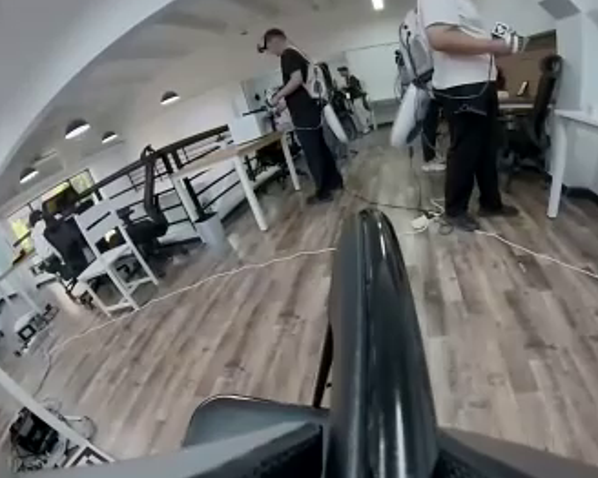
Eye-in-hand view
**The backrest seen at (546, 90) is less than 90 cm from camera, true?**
no

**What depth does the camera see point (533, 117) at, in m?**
about 1.726 m

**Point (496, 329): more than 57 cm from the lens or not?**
yes

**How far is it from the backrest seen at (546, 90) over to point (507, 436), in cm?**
about 252.2 cm

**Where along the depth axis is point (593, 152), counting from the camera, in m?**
about 1.392 m

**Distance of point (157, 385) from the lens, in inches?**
about 53.2 in

